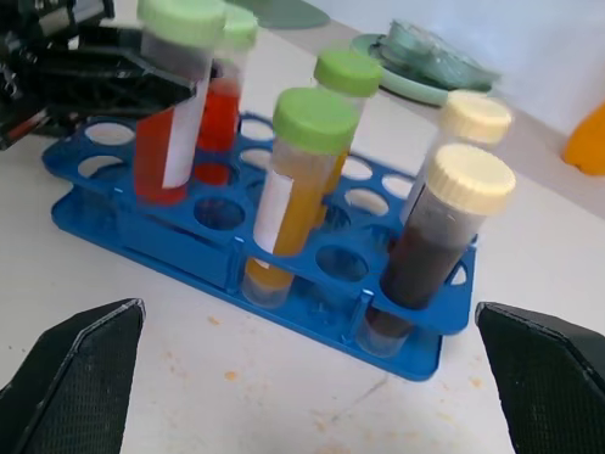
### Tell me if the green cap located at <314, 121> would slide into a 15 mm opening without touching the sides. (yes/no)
No

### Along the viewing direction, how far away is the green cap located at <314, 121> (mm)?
196 mm

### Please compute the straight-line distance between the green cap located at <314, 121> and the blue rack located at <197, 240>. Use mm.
92 mm

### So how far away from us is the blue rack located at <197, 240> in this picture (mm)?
255 mm

